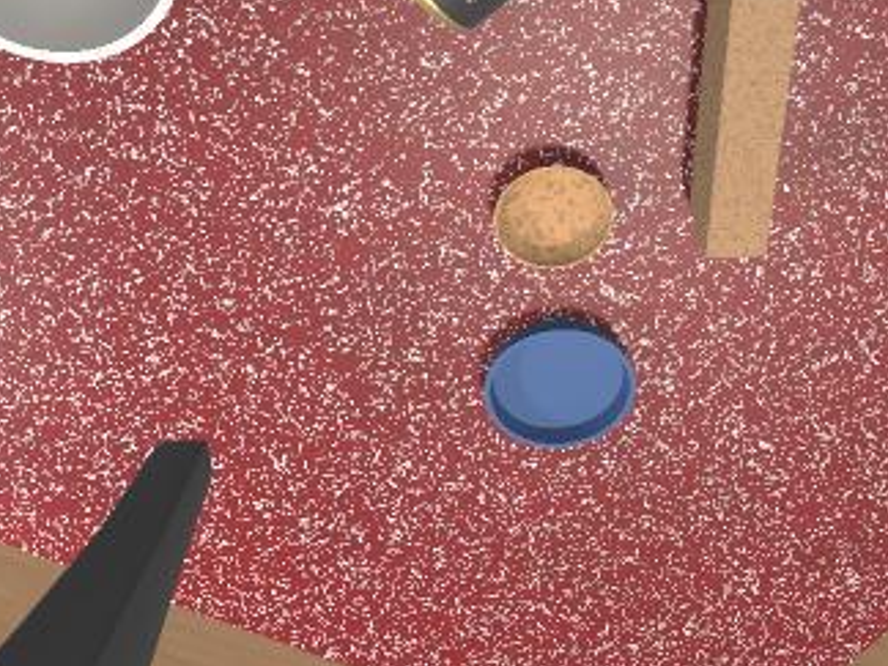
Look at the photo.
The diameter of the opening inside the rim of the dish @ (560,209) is 2 inches.
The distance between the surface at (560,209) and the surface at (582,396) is 4 inches.
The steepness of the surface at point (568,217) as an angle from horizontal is 0 deg.
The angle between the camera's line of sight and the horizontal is 54 deg.
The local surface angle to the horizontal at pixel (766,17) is 0 deg.
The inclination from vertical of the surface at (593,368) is 90 deg.
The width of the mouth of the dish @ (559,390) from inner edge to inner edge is 3 inches.
